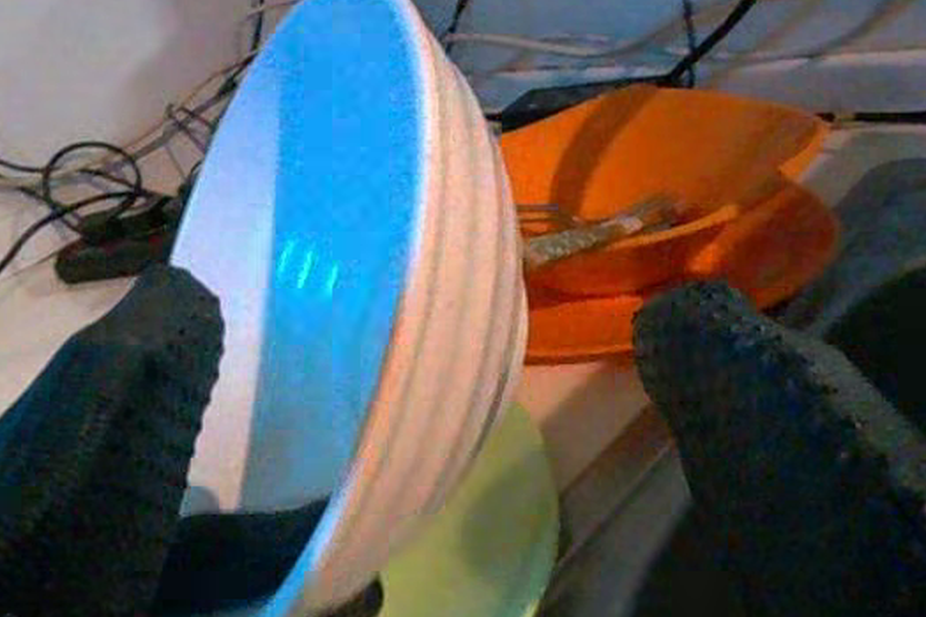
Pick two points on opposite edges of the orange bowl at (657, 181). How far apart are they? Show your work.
Actual span ≈ 15.0 cm
Endpoints: (565, 212), (823, 126)
Span in pixels = √((823 - 565)² + (212 - 126)²) = 272 px
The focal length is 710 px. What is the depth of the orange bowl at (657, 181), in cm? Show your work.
Distance = focal length × actual span / span in pixels = 710 × 15.0 / 272 = 39.2 cm
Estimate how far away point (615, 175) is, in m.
0.432
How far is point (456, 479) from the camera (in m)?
0.150
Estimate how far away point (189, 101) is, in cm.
80.1
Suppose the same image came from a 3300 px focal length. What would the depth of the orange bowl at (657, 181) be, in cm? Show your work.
Distance = focal length × actual span / span in pixels = 3300 × 15.0 / 272 = 182.0 cm
